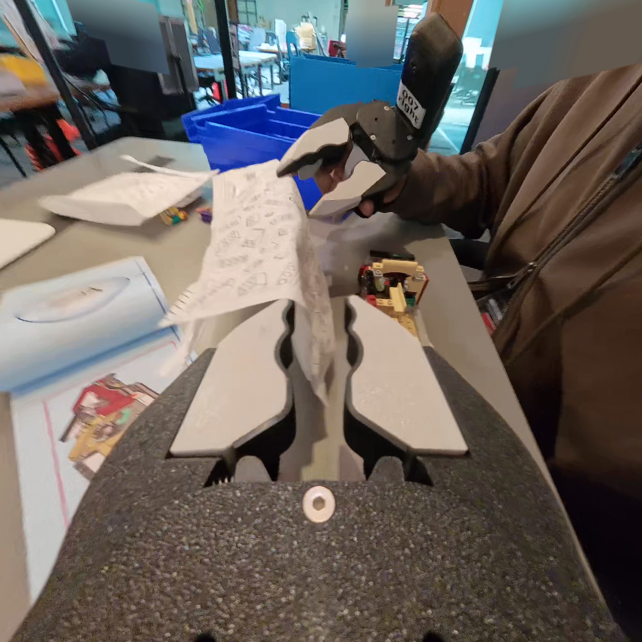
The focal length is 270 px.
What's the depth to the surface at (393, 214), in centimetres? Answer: 49.0 cm
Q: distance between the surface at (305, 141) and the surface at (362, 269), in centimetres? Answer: 13.8 cm
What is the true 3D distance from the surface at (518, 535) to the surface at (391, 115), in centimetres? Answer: 35.3 cm
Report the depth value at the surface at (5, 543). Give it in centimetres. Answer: 15.5 cm
